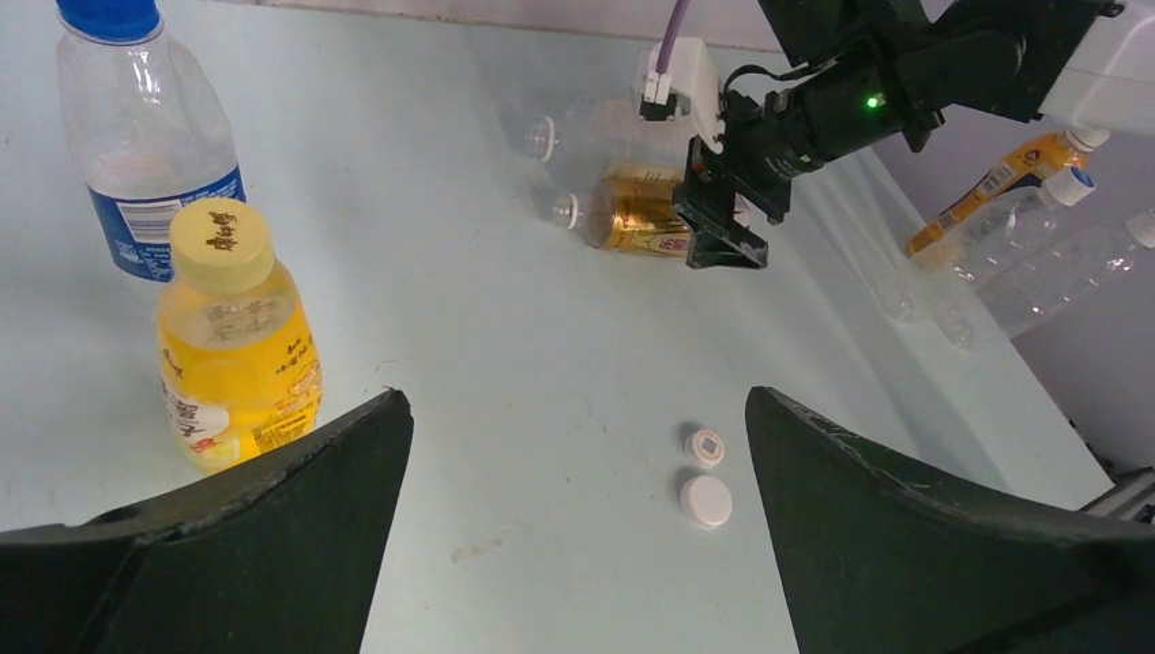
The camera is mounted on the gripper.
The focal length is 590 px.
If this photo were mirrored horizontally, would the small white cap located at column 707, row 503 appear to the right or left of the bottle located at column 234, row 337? Left.
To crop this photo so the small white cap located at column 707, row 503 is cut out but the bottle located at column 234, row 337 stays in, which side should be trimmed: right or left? Right.
